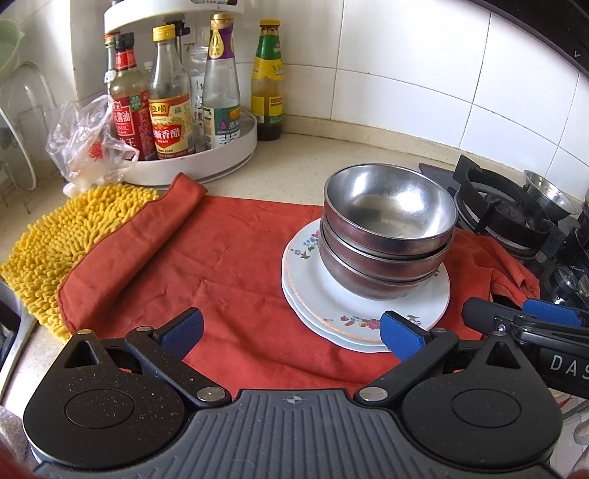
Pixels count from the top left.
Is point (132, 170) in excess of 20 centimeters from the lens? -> yes
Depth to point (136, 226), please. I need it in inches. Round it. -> About 12 inches.
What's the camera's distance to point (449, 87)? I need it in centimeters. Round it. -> 46 centimeters.
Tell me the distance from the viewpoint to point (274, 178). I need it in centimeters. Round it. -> 44 centimeters from the camera.
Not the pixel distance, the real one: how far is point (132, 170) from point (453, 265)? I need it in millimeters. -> ~469 millimeters
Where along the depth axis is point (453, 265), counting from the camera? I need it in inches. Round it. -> I'd say 12 inches.
